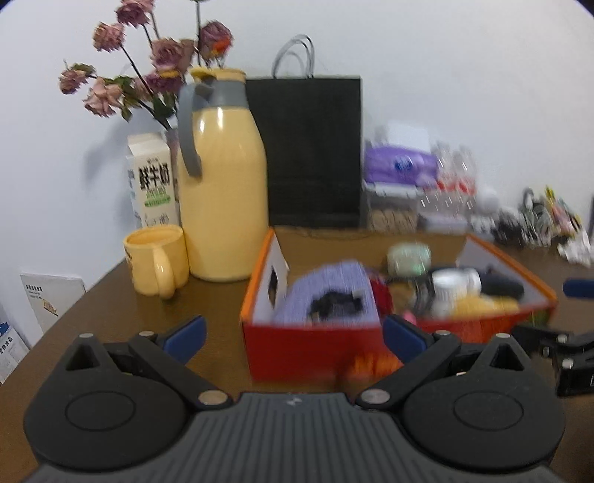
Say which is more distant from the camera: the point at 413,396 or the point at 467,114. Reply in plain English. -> When the point at 413,396 and the point at 467,114 are compared by camera distance, the farther is the point at 467,114.
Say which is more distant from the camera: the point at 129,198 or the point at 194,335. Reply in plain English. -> When the point at 129,198 and the point at 194,335 are compared by camera distance, the farther is the point at 129,198.
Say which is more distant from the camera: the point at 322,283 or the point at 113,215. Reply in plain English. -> When the point at 322,283 and the point at 113,215 are compared by camera distance, the farther is the point at 113,215.
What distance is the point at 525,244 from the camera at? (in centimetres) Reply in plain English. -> The point at 525,244 appears at a camera distance of 55.4 centimetres.
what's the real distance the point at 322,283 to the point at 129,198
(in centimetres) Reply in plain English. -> A straight line from the point at 322,283 to the point at 129,198 would be 58.7 centimetres long.
